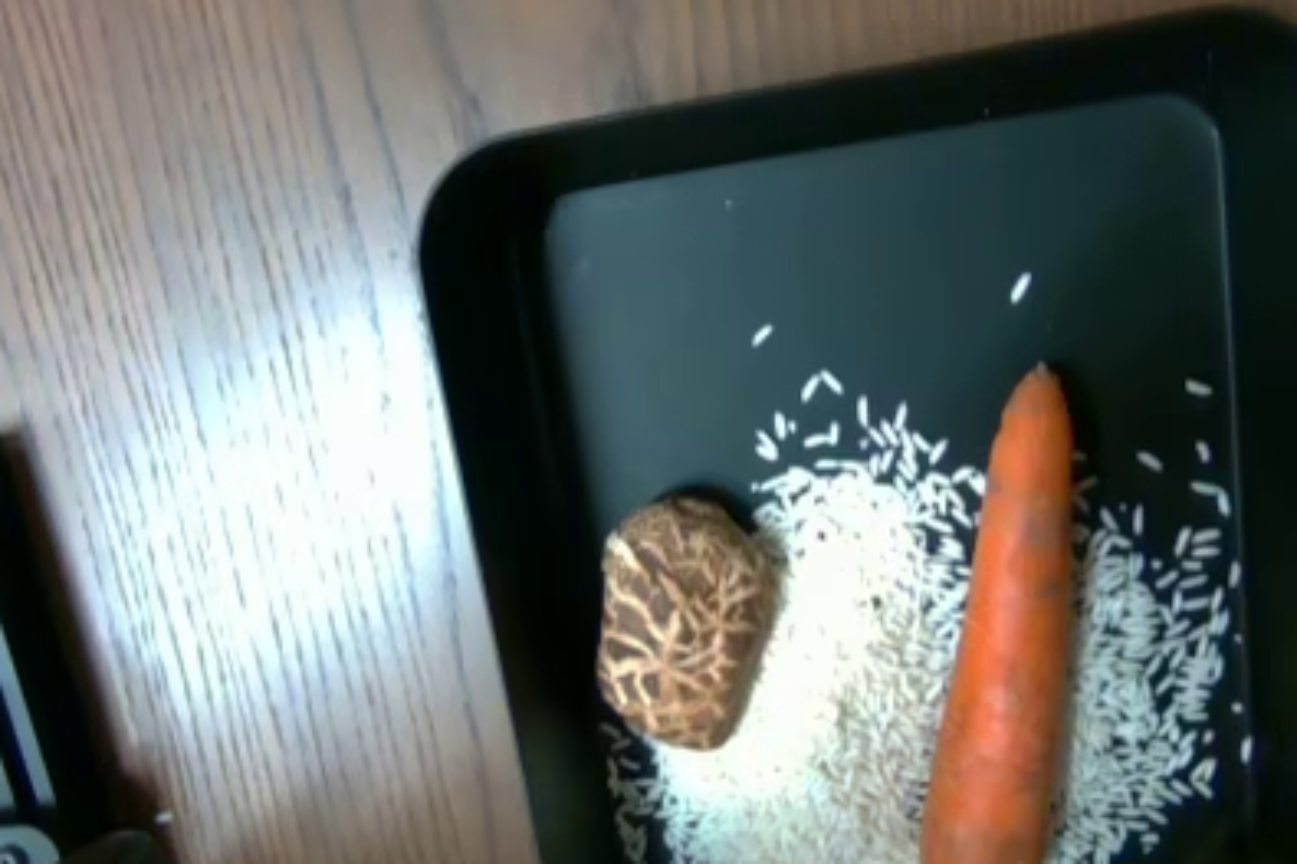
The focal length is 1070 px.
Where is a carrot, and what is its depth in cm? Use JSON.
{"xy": [996, 747], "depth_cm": 25.1}
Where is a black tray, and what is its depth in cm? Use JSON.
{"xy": [1121, 159], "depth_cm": 23.9}
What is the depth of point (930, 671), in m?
0.268
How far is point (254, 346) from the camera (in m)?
0.281
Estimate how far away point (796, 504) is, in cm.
26.6
